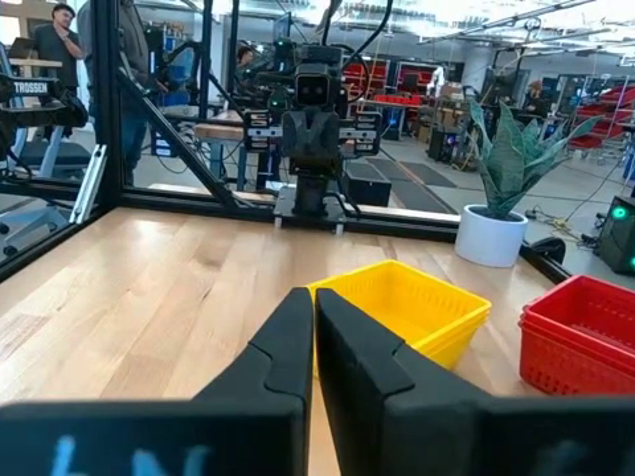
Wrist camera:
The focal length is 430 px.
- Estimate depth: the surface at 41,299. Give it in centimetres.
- 43.7 cm.
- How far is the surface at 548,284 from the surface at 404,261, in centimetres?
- 20.9 cm.
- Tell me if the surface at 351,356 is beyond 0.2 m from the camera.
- No.
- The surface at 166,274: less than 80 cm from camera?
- Yes.
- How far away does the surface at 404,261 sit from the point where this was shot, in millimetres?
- 677 mm.
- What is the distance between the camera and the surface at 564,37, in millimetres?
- 4745 mm.
